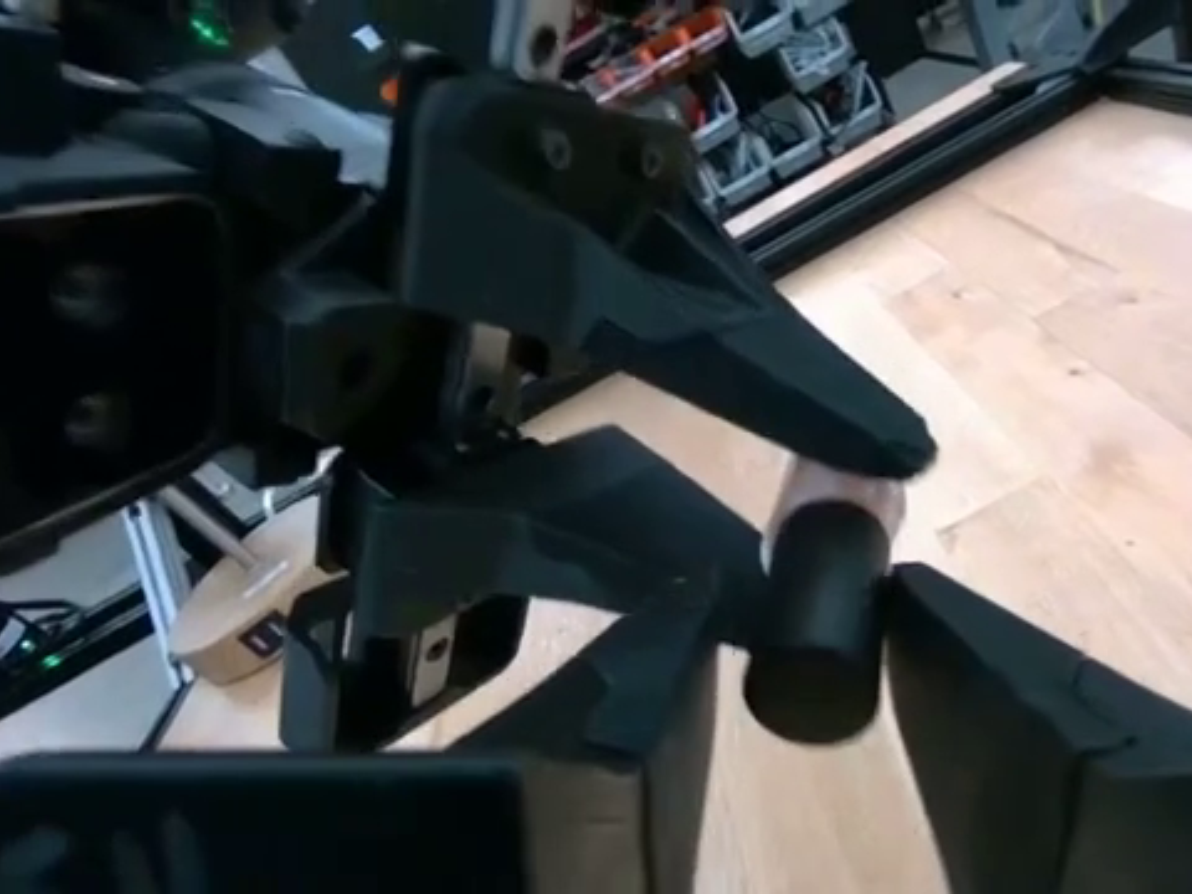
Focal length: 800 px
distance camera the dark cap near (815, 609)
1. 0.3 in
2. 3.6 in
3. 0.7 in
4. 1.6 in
2
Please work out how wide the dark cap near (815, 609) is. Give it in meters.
0.014 m.
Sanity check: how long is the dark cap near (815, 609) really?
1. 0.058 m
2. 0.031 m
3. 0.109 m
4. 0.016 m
2
